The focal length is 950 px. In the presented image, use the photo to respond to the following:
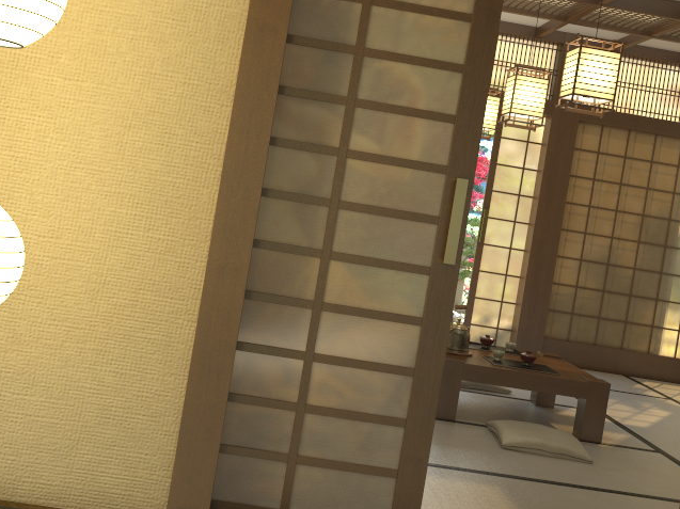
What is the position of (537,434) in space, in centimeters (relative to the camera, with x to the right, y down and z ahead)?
(106, 96, 518)

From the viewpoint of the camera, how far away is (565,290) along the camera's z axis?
8.79 m

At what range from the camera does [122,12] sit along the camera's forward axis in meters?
3.06

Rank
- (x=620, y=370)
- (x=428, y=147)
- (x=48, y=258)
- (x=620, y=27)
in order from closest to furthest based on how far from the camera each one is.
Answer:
(x=48, y=258), (x=428, y=147), (x=620, y=27), (x=620, y=370)

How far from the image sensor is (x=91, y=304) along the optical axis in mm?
3121

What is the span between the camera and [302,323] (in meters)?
3.32

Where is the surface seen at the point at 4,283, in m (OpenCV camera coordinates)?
(-0.84, 0.07, 2.37)

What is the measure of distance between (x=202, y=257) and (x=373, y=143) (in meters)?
0.72

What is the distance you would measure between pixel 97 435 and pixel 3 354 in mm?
408

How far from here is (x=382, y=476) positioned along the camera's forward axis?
338 cm

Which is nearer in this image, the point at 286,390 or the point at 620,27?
the point at 286,390

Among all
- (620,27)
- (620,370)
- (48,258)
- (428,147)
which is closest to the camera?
(48,258)

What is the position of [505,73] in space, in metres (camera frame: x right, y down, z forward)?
(1.51, -1.66, 8.60)

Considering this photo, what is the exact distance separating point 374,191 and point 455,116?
388 millimetres

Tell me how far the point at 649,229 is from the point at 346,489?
20.4 feet

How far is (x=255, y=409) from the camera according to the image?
333 centimetres

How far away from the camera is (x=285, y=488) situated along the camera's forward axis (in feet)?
11.0

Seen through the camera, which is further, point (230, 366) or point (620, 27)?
point (620, 27)

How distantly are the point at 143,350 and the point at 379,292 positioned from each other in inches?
32.8

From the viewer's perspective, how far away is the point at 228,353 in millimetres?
3124

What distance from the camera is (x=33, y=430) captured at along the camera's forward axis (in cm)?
313

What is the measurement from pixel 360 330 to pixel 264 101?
870mm

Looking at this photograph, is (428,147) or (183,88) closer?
(183,88)
